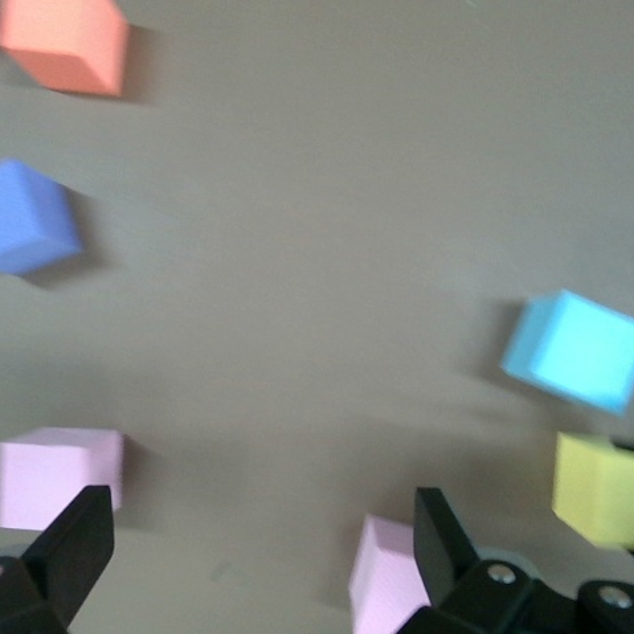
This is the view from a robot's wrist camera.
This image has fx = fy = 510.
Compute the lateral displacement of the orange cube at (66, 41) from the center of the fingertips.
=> Left 15.1 centimeters
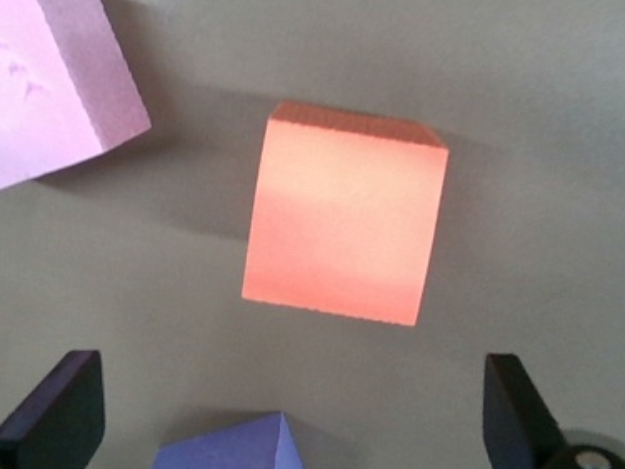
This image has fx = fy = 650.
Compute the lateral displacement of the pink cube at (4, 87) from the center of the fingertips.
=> Left 9.5 centimeters
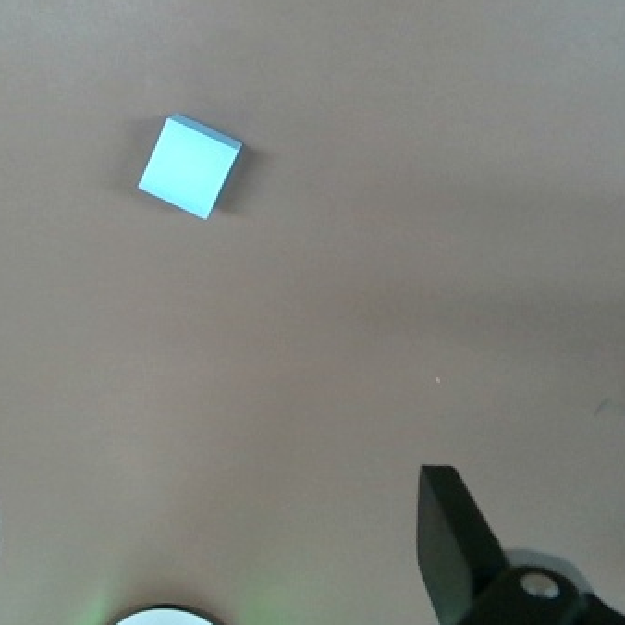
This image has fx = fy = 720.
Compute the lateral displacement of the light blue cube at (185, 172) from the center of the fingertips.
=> Left 4.2 centimeters
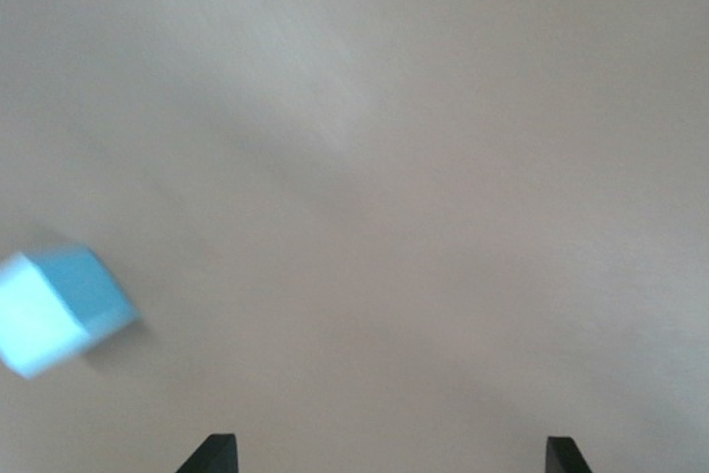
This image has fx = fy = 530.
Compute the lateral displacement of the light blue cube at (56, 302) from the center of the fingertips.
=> Left 23.8 centimeters
